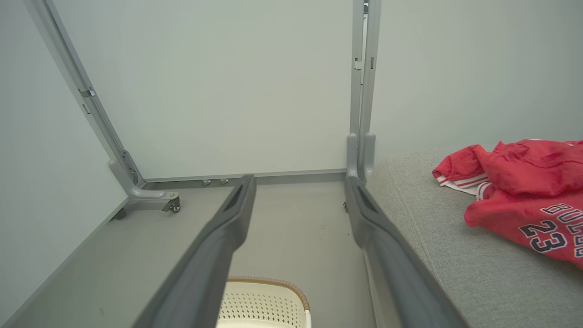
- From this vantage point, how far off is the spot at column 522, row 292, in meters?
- 0.217 meters
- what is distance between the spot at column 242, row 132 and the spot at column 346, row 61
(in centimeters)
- 45.3 centimeters
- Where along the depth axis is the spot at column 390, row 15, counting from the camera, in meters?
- 0.641 meters
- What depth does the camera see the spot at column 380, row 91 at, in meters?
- 0.756 meters
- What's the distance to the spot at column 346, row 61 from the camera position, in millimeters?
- 718 millimeters
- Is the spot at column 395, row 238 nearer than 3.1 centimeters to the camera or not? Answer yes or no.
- No
